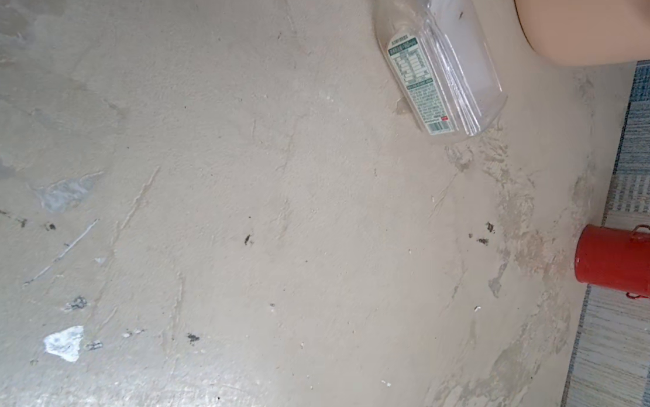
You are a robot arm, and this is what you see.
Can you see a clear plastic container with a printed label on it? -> Yes, near the top.
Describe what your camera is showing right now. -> A worn, pale surface with scratches and flaking patches, with a clear labelled plastic container, part of a peach-coloured object, a red container with small handles and a strip of blue and beige woven-looking material.
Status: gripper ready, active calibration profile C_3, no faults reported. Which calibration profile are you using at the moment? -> I am using calibration profile C_3.
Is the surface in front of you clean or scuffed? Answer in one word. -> Scuffed
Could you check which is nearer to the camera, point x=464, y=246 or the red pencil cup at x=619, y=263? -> point x=464, y=246
